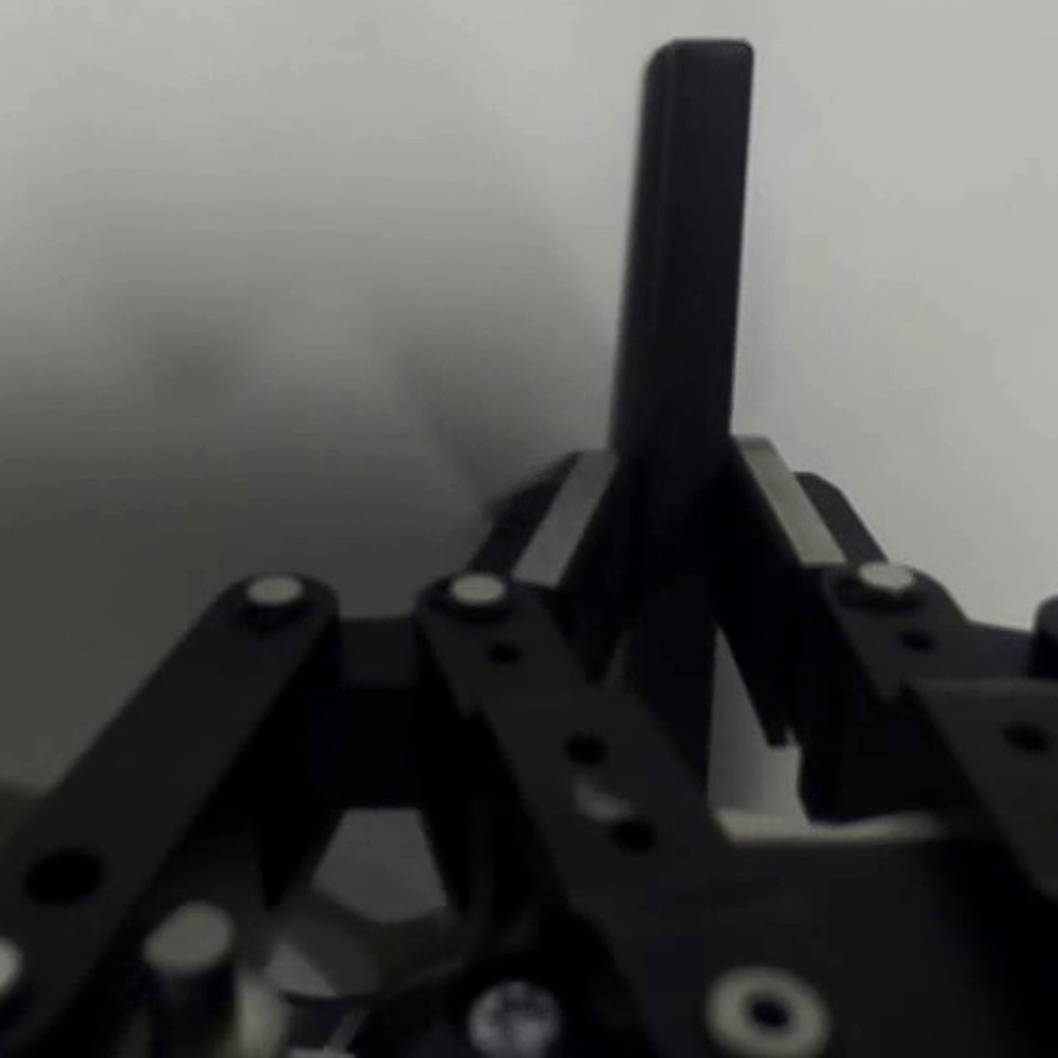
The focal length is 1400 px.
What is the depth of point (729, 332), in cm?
16.8
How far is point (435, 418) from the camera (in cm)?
16.8
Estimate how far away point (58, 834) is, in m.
0.094
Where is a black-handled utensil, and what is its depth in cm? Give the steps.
Pixel: (694, 199)
Opposite edges: (663, 522), (700, 39)
Apparent size = √((700 − 663)² + (522 − 39)²) = 484 px
True size ≈ 5.8 cm
Distance = focal length × true size ÷ apparent size = 1400 × 5.8 ÷ 484 = 16.8 cm
